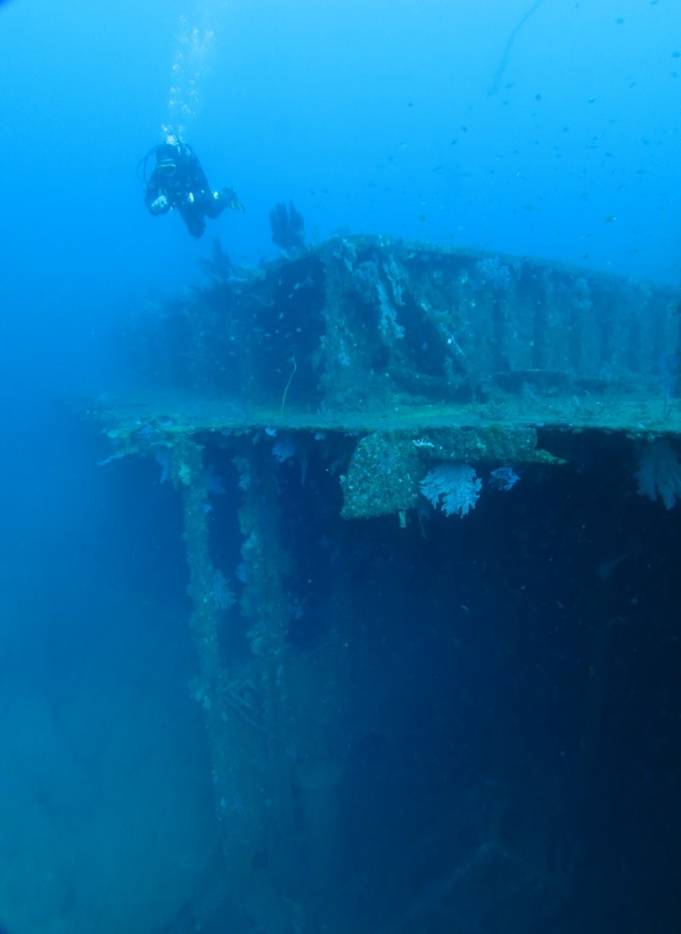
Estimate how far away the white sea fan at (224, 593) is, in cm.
477.7
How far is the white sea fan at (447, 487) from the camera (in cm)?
262.7
